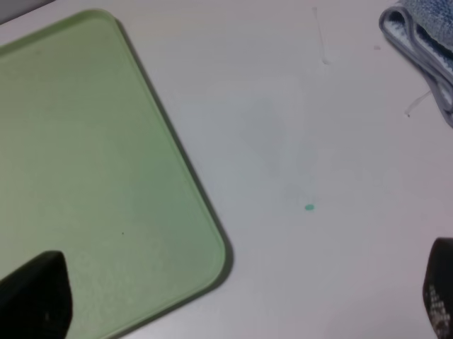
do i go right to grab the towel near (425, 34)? yes
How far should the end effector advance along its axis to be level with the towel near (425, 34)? ~34.9 centimetres
